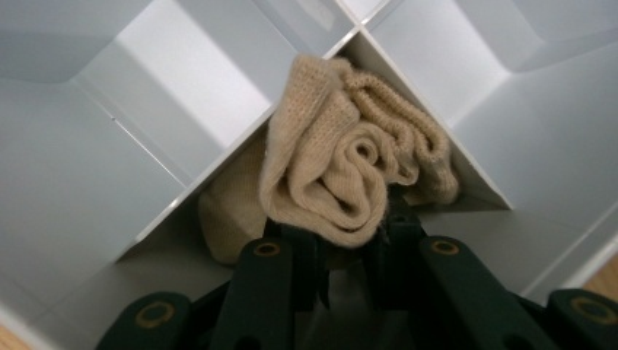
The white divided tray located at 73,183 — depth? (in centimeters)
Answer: 8.2 cm
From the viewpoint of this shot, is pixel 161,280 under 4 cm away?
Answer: nope
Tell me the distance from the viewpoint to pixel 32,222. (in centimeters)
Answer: 6.3 cm
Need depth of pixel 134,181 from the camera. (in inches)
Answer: 4.2 in
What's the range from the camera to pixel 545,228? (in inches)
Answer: 2.8 in
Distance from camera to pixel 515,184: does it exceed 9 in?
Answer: nope
